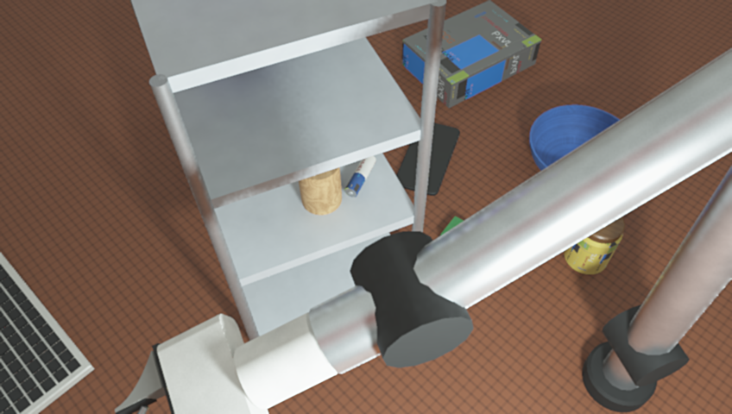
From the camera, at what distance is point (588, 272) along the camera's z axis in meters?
0.950

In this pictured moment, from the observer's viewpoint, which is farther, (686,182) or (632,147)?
(686,182)

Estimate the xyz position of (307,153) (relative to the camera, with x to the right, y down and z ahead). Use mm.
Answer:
(-62, -56, 665)

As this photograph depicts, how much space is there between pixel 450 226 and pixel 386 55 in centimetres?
44.6

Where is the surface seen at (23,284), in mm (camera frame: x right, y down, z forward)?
(-519, 117, 949)

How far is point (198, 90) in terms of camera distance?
725 millimetres

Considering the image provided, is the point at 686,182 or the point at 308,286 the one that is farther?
the point at 686,182

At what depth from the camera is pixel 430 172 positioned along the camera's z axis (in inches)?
42.27

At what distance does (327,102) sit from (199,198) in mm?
190

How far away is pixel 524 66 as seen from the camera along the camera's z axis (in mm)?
1229

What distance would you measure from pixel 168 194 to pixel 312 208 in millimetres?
372

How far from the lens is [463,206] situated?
1.040 m

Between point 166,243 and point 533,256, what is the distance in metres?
0.733

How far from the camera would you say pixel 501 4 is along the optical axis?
136.2 centimetres

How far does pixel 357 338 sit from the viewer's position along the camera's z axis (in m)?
0.440

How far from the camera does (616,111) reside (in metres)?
1.165

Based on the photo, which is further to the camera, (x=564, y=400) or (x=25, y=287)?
(x=25, y=287)
